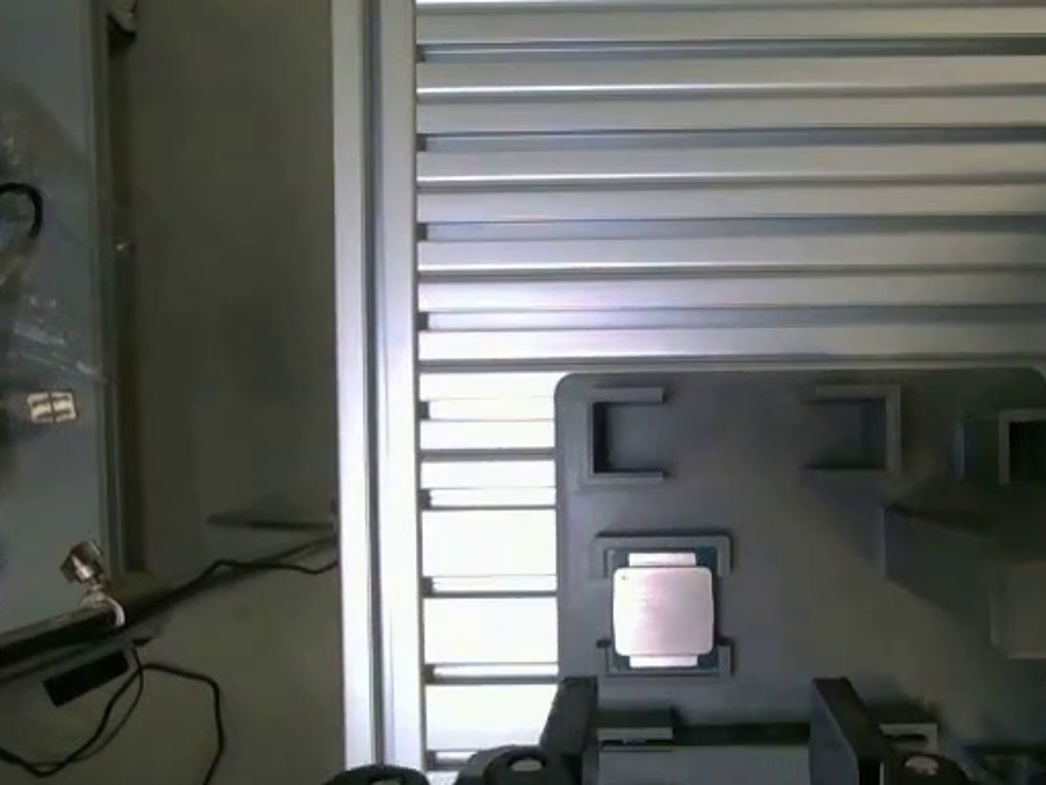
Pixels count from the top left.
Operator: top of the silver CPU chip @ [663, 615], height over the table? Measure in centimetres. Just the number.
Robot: 1.9
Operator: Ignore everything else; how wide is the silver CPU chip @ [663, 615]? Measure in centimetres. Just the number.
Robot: 4.2
